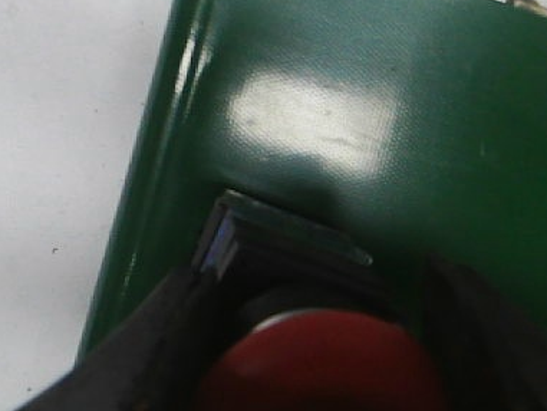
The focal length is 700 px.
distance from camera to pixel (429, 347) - 12.4 centimeters
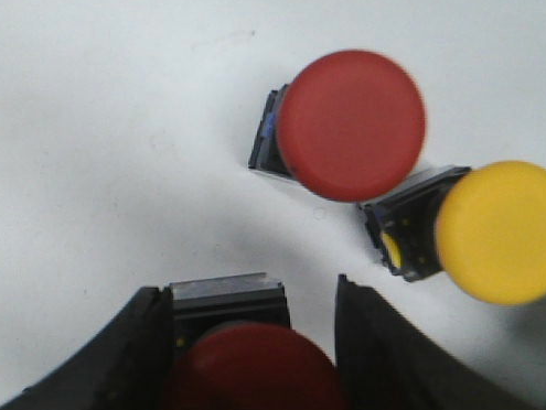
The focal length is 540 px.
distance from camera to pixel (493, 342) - 22.5 centimeters
